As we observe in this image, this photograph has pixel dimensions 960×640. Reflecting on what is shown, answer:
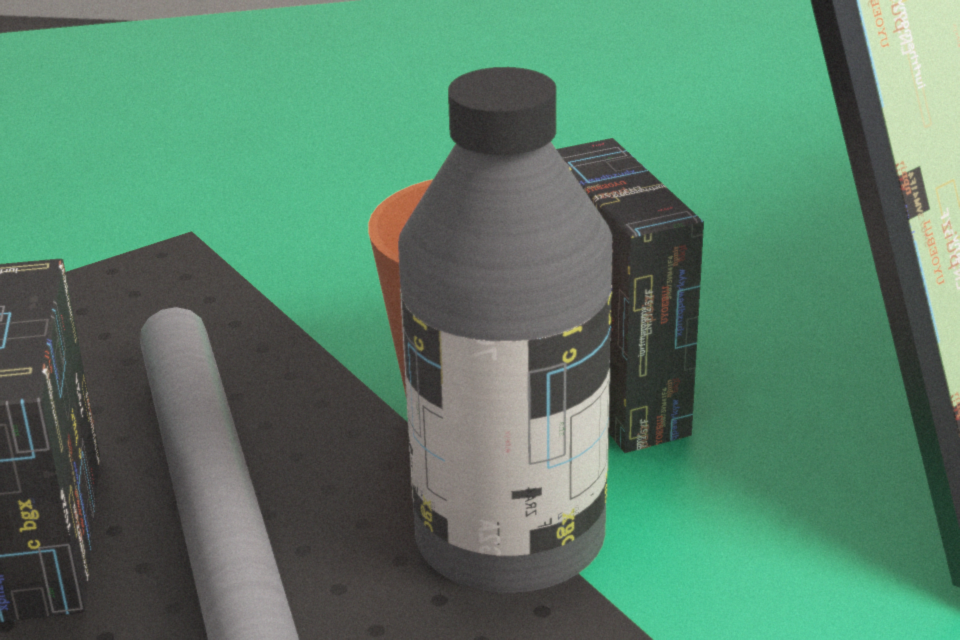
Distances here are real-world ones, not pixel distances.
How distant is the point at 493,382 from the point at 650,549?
0.320 ft

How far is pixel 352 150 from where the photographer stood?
76.8 cm

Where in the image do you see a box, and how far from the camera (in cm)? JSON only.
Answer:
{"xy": [646, 294], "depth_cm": 52.7}

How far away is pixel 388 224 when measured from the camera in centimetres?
55.4

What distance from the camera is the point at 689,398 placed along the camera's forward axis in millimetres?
557

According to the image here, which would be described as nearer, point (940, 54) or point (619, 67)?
point (940, 54)

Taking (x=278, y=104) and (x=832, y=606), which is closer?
(x=832, y=606)

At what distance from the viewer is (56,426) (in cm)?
47.3

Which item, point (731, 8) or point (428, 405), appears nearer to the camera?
point (428, 405)

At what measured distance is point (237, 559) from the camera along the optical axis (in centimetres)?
47.5

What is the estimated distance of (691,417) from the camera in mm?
562

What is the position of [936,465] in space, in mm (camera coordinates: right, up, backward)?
(136, -43, -475)

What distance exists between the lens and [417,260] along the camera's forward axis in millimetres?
451

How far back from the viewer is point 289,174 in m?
0.748

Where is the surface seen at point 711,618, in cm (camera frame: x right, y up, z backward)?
(7.1, -9.1, -48.8)

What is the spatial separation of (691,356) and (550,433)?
0.098 m

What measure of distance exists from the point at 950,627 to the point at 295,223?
345 millimetres

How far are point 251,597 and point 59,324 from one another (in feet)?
0.356
